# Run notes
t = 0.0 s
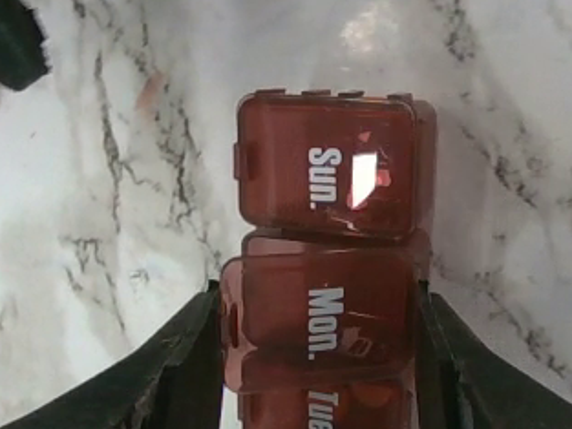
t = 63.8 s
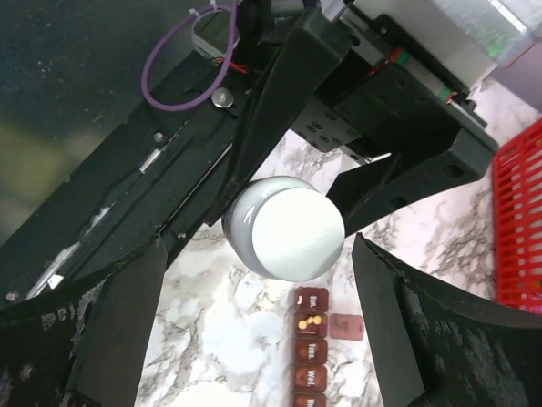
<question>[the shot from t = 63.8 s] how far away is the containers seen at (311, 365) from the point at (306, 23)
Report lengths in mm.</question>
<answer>about 371 millimetres</answer>
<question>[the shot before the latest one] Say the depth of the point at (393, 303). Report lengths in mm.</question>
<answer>about 139 millimetres</answer>
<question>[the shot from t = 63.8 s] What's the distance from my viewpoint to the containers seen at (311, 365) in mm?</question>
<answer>about 401 millimetres</answer>
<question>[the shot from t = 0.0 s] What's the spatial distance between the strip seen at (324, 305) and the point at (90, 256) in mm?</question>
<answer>about 93 millimetres</answer>
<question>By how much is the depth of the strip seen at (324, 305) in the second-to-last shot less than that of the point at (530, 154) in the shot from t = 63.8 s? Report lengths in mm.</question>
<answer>328 millimetres</answer>
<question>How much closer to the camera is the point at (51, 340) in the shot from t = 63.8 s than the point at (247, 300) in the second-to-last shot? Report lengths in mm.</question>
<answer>62 millimetres</answer>
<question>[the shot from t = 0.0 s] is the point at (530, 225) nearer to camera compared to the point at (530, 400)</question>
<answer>no</answer>
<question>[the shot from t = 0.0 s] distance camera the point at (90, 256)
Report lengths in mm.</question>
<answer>about 206 millimetres</answer>
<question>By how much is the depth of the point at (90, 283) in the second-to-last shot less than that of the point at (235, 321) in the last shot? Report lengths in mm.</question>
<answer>210 millimetres</answer>
